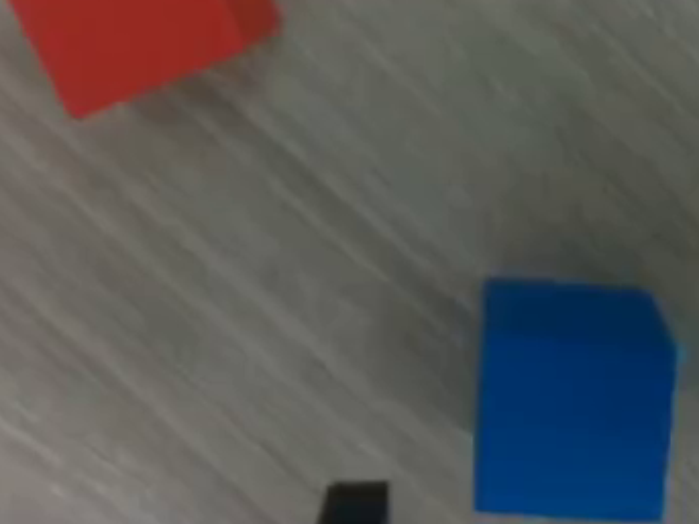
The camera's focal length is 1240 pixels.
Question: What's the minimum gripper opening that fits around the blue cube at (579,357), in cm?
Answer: Roughly 2.5 cm.

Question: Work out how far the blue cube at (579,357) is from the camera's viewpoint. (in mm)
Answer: I'd estimate 164 mm.

